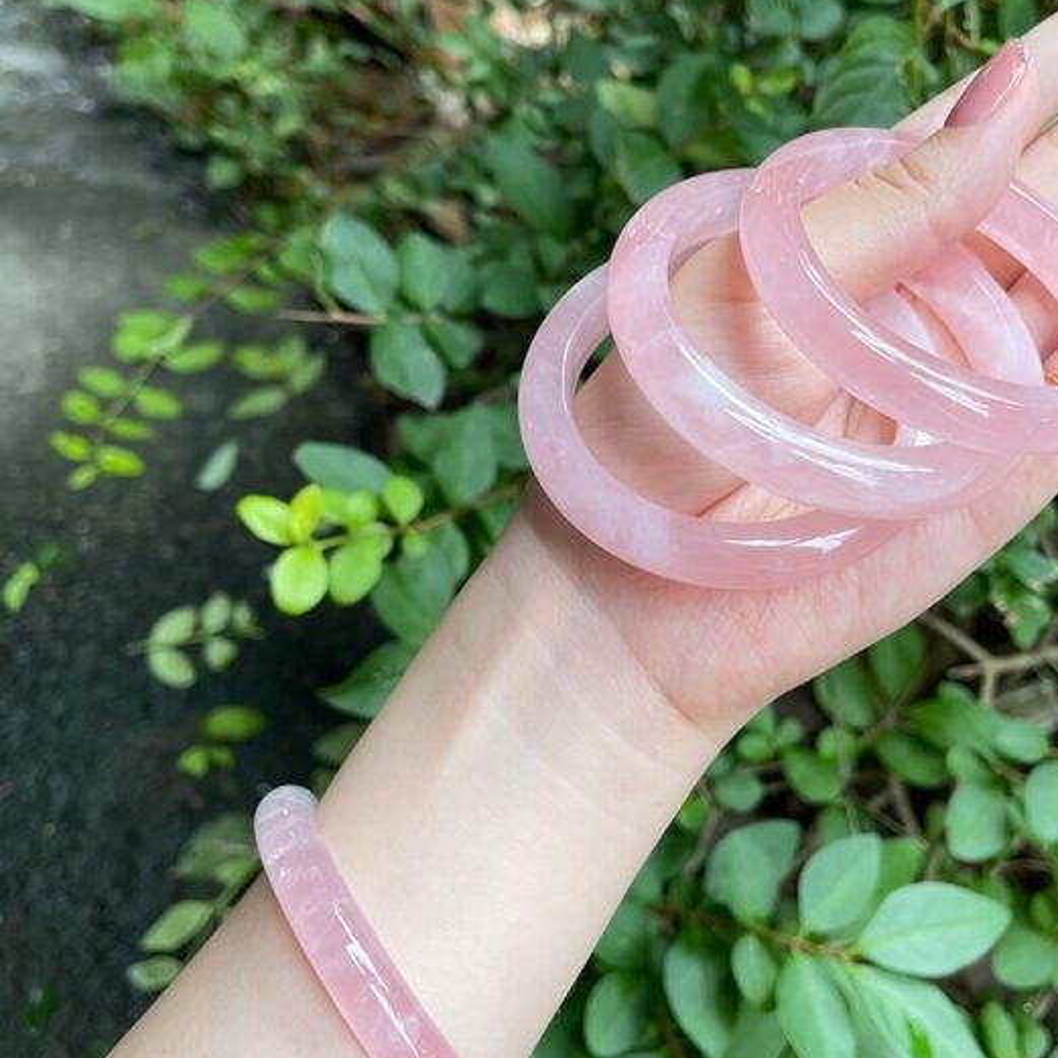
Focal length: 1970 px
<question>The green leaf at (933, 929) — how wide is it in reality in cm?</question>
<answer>2.3</answer>
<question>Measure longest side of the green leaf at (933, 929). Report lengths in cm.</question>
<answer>3.8</answer>
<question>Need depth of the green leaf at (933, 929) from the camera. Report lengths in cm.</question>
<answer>48.4</answer>
